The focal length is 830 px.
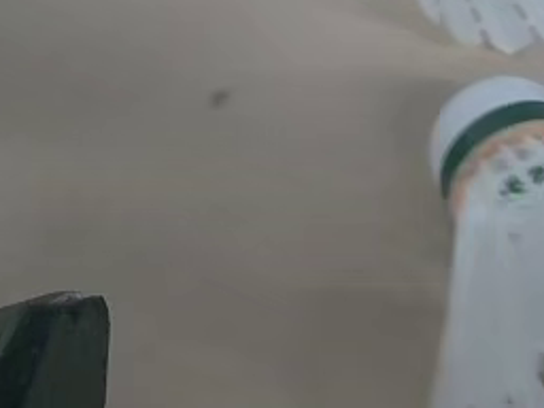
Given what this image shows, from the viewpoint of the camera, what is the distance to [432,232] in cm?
15.3

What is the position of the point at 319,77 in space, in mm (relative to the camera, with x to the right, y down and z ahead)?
(10, -27, 183)

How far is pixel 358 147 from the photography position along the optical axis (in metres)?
0.170

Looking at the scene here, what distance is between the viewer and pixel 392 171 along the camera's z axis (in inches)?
6.50

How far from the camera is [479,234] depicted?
126 mm

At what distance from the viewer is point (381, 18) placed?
193mm

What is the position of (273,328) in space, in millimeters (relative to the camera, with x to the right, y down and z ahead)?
(0, 21, 141)

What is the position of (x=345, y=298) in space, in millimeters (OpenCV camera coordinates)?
(13, 16, 144)

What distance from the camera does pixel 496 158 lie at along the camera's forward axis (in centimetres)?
13.5

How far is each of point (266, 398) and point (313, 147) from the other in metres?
0.058

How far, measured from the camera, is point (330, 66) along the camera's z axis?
0.185 m

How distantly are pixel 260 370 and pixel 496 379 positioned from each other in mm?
37

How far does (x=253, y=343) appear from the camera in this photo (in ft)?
0.455

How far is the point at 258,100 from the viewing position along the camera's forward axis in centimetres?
18.1
